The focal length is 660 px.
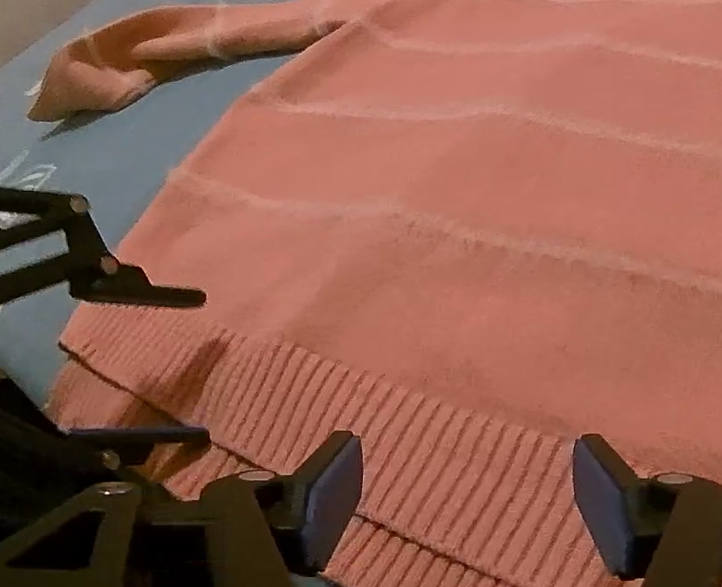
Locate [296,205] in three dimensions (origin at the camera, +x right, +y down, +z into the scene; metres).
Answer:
(-0.035, -0.047, 0.355)

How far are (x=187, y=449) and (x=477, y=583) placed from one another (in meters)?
0.134

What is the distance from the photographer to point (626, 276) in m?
0.243

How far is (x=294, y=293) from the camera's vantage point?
0.998ft

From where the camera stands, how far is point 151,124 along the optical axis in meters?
0.545

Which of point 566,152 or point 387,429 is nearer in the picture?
point 387,429

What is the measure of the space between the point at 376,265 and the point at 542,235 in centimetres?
7.4

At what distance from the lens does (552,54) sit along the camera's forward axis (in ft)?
1.233

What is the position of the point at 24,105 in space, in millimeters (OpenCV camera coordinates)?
(-457, -244, 783)

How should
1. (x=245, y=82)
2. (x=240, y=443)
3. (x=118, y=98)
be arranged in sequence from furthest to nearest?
(x=118, y=98) > (x=245, y=82) > (x=240, y=443)

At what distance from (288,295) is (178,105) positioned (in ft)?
1.055

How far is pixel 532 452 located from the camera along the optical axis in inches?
8.31

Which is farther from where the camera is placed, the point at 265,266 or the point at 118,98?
the point at 118,98

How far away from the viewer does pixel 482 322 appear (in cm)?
25.5

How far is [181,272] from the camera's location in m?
0.354

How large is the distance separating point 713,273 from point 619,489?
0.165 meters

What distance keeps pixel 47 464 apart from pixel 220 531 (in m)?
0.173

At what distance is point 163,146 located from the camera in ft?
1.636

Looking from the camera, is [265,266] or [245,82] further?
[245,82]

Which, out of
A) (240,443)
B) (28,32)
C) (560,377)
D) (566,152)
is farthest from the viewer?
(28,32)

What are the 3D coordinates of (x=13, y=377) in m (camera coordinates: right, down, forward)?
(-0.221, 0.051, 0.376)

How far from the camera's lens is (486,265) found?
0.898ft

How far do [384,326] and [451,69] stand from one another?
0.212 meters
